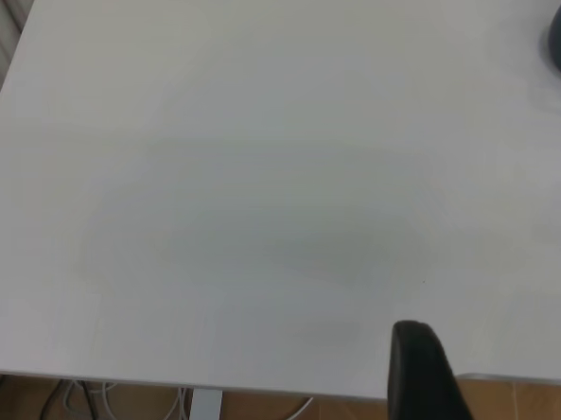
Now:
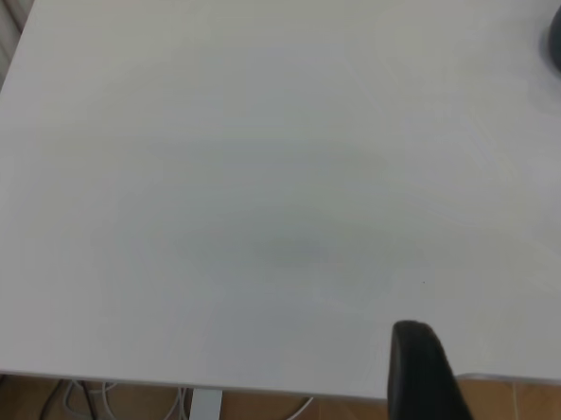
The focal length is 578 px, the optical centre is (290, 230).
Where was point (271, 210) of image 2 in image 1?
[270, 210]
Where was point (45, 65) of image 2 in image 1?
[45, 65]
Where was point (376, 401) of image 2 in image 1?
[377, 401]
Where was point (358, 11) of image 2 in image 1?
[357, 11]
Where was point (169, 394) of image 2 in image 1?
[170, 394]
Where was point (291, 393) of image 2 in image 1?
[291, 393]
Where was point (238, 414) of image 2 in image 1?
[238, 414]
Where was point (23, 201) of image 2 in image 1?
[22, 200]
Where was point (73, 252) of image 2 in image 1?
[72, 251]
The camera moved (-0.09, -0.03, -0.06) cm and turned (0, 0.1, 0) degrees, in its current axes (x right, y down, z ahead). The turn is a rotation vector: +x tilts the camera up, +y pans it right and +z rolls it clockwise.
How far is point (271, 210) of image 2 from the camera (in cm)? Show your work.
Same point in image 1: (270, 210)
Lens distortion: small
Corrected for the turn = (270, 210) rotated by (0, -0.1, 0) degrees = (269, 210)
Disparity in x = 269 - 271 = -2 px, too small to triangulate
Depth by eye ~ 51.2 cm
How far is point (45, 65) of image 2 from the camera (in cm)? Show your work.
Same point in image 1: (45, 65)
Lens distortion: small
Corrected for the turn = (45, 65) rotated by (0, -0.1, 0) degrees = (44, 65)
Disparity in x = 44 - 45 = -1 px, too small to triangulate
Depth by eye ~ 58.4 cm
